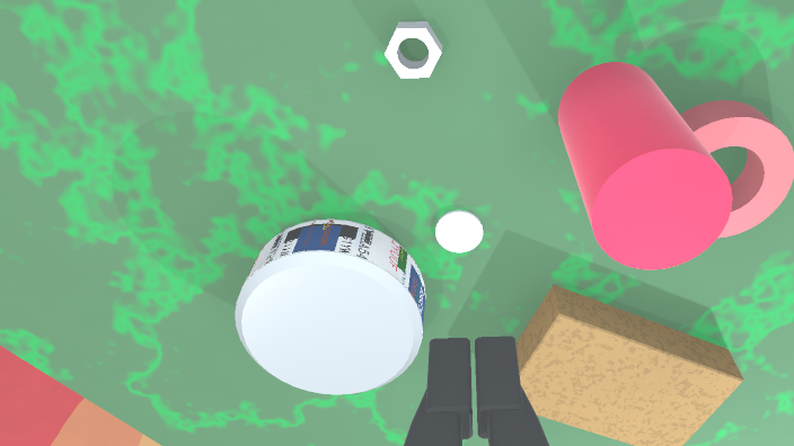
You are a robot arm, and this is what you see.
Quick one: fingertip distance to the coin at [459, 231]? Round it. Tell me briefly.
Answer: approx 18 centimetres
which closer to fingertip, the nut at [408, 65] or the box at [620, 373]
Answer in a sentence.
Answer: It's the nut that's closer.
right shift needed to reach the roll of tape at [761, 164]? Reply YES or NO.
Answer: YES
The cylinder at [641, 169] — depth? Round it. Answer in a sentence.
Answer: It's roughly 19 centimetres from the lens.
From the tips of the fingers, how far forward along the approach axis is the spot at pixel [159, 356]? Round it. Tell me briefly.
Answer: Approximately 17 centimetres.
